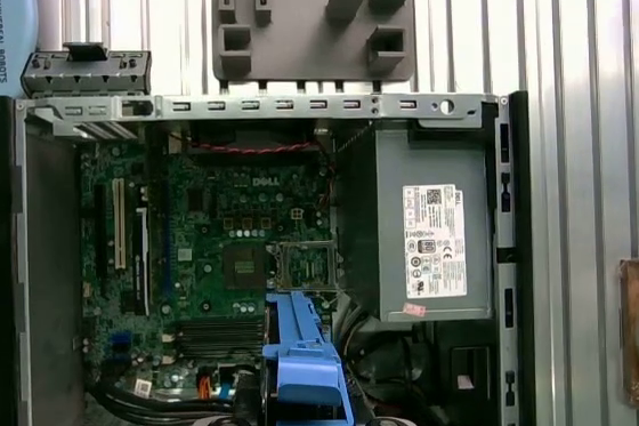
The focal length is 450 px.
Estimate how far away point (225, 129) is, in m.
0.304
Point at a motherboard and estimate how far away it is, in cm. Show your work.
Location: (191, 232)
Edge pixels: (83, 271), (336, 265)
Size in pixels = sqrt((336 - 83)**2 + (271 - 265)**2) = 253 px
Real size ~ 24.4 cm
Distance = focal length * real size / size in pixels = 450 * 24.4 / 253 = 43.4 cm
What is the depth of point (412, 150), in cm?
31.1
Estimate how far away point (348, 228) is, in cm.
40.3
